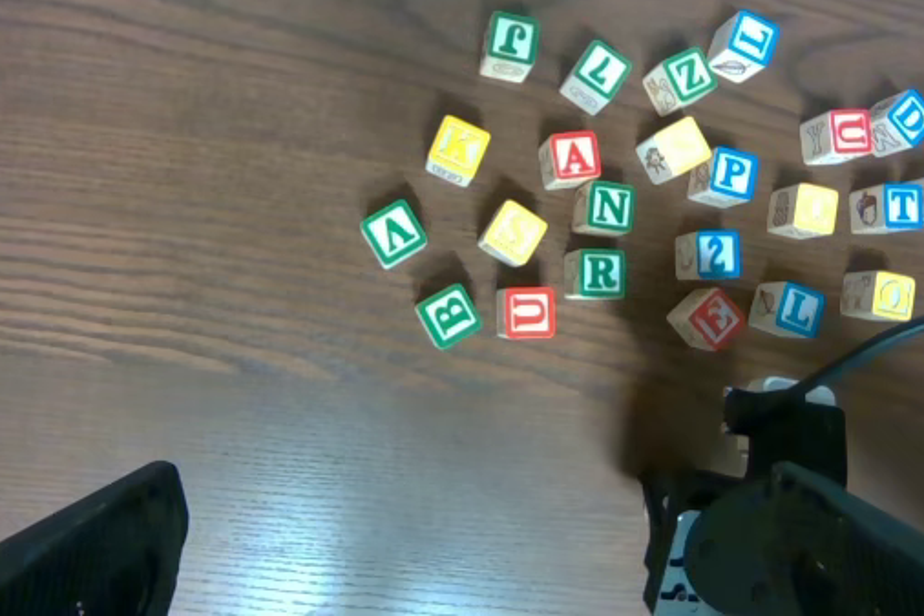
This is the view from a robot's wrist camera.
tcp to the yellow block at 881,295 along the approach axis, how far

28.3cm

Whether the yellow block at 881,295 is to the gripper's right.

yes

